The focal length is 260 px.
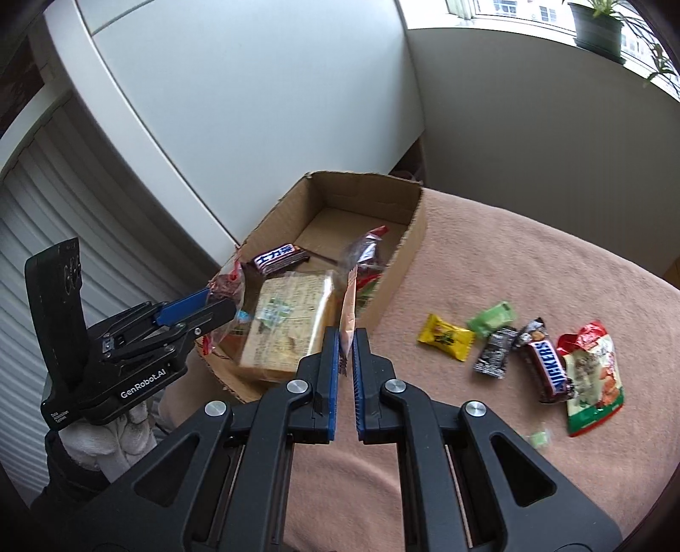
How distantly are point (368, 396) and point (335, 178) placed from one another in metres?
0.285

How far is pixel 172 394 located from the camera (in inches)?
10.14

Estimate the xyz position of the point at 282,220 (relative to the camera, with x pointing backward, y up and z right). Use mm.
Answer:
(-317, 61, -73)

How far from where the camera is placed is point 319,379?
0.267 feet

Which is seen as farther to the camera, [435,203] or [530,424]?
[435,203]

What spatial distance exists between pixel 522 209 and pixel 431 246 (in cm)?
60.4

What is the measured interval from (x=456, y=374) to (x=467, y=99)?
64.4cm

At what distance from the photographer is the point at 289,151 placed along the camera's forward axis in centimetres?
35.6

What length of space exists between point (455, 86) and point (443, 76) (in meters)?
0.039

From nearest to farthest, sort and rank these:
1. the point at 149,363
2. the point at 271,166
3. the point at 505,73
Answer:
the point at 149,363 → the point at 271,166 → the point at 505,73

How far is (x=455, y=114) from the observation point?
560 millimetres

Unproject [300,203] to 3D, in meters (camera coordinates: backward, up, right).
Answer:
(-0.332, 0.086, -0.053)

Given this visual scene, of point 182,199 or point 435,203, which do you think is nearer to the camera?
point 182,199

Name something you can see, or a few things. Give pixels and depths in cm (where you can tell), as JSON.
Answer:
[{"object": "nut bag", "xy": [595, 382]}, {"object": "black packet", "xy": [495, 353], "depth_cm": 18.2}, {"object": "green candy", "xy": [493, 316], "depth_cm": 20.2}, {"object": "dark chocolate bar", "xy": [279, 257], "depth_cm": 28.5}, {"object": "yellow candy", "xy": [444, 338], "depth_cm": 20.6}, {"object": "cracker pack", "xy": [289, 327], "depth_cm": 20.9}]

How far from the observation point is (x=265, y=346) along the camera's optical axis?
207 millimetres

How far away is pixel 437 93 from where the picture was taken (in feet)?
1.777

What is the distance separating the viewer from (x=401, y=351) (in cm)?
21.9

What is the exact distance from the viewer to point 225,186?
29.7 cm
